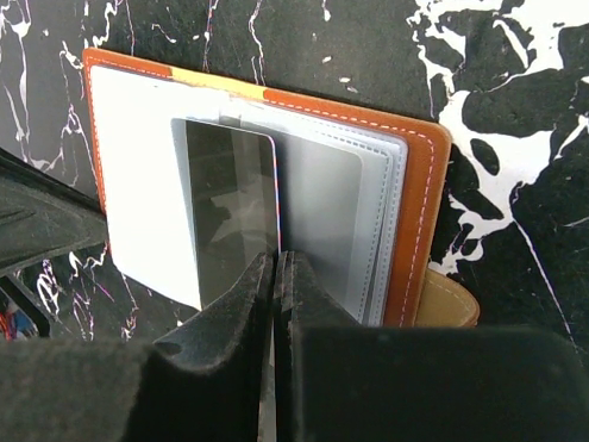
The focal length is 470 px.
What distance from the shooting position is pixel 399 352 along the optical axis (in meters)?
0.034

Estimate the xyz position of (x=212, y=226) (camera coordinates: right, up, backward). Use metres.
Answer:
(-0.030, -0.002, -0.172)

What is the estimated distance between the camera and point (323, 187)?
13.8 cm

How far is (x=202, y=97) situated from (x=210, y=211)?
4.1 centimetres

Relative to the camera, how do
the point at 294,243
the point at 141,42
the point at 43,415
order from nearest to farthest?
the point at 43,415
the point at 294,243
the point at 141,42

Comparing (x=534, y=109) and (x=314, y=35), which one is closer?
(x=534, y=109)

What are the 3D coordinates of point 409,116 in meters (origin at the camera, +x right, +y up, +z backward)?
(0.030, 0.027, -0.120)

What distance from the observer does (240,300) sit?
0.100 metres

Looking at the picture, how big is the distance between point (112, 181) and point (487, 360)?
194 millimetres

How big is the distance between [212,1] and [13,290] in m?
0.330

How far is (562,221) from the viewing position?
0.351 feet

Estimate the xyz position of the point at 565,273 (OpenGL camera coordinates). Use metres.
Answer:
(0.065, -0.013, -0.111)

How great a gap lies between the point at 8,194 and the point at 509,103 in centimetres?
20.0

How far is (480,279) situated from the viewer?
0.125 m

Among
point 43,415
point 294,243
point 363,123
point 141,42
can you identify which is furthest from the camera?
point 141,42

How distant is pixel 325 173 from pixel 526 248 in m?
0.057

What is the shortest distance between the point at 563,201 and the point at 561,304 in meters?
0.027

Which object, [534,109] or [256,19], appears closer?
[534,109]

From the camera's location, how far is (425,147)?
11.7 cm

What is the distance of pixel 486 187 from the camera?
0.115 meters

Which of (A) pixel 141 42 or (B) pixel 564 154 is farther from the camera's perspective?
(A) pixel 141 42

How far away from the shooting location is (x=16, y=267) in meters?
0.213

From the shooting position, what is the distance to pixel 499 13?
3.90 inches
